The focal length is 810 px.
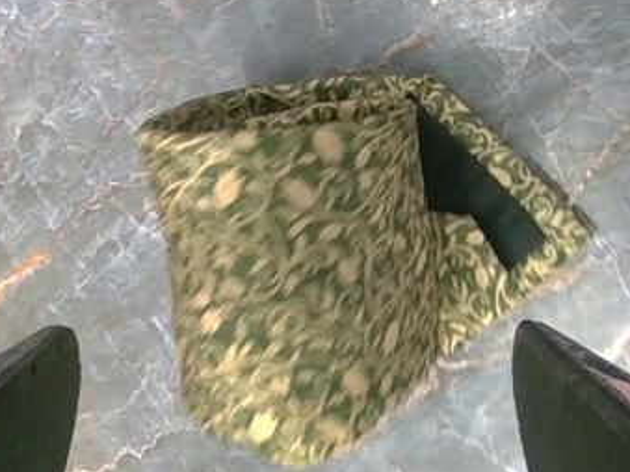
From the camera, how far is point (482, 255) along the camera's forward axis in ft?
0.690

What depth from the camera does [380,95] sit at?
0.212 metres

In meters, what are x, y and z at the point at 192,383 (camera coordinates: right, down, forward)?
(-0.028, 0.034, 0.184)

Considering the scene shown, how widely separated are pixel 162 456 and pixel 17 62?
15.6 cm

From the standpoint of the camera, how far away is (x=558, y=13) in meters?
0.191

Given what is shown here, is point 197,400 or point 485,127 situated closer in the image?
point 197,400

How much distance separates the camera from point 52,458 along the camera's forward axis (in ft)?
0.434

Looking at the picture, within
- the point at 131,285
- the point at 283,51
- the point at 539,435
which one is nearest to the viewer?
the point at 539,435

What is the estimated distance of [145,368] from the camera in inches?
11.73

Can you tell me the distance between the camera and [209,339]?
173 millimetres

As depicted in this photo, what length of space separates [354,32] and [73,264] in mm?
144

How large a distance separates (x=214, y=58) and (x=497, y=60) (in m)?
0.085

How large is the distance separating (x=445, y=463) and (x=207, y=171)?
0.137m

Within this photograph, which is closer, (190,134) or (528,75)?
(190,134)

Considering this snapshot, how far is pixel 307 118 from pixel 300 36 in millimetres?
52

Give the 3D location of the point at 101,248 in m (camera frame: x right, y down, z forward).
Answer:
(-0.077, 0.004, 0.287)

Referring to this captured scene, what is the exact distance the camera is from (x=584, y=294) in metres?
0.211

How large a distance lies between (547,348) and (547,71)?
0.301 ft

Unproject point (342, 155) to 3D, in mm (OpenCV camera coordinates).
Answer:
(6, -16, 163)

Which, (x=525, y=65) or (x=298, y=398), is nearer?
(x=298, y=398)

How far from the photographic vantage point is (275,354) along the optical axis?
6.61 inches

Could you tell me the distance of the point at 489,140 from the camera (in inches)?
8.07

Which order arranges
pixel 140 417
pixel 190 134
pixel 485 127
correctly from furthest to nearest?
pixel 140 417 > pixel 485 127 > pixel 190 134
